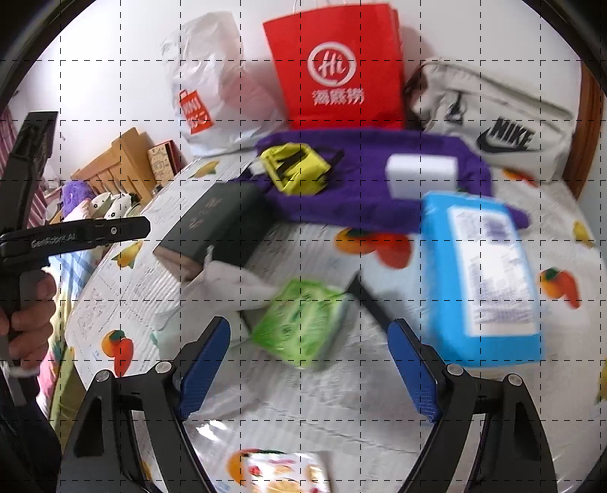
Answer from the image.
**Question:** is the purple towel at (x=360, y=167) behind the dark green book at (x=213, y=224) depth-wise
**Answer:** Yes

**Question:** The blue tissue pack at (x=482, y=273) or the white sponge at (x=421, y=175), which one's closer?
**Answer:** blue tissue pack

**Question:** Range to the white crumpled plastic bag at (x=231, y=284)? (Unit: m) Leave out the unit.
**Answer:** 0.181

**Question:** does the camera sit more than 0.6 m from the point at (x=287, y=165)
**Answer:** No

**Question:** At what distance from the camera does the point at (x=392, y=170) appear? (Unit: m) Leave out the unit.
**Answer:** 0.238

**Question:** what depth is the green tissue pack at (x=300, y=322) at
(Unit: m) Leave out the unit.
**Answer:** 0.171

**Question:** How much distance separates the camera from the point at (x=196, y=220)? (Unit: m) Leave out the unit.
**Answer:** 0.220

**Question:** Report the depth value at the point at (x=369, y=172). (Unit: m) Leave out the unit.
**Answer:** 0.317

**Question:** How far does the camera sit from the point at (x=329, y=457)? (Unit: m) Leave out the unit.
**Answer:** 0.123

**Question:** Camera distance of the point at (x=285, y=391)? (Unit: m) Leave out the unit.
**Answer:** 0.162

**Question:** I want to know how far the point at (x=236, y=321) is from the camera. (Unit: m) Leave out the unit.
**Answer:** 0.183

